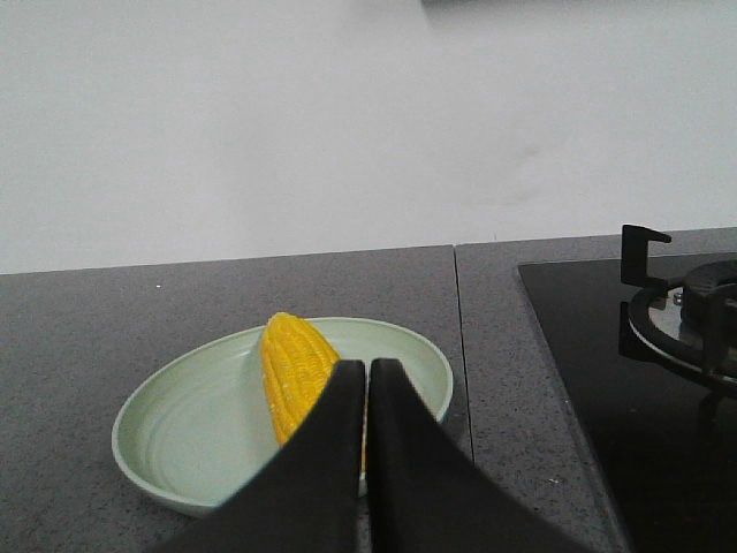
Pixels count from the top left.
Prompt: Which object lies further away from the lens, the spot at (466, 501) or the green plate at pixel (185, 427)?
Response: the green plate at pixel (185, 427)

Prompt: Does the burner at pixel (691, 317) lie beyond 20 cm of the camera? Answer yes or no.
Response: yes

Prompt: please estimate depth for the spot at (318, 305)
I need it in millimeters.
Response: 528 mm

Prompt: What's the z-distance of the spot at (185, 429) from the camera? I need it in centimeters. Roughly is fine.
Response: 35 cm

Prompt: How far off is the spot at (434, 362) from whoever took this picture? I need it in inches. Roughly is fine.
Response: 14 in

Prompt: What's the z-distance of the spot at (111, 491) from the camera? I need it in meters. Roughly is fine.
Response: 0.31 m

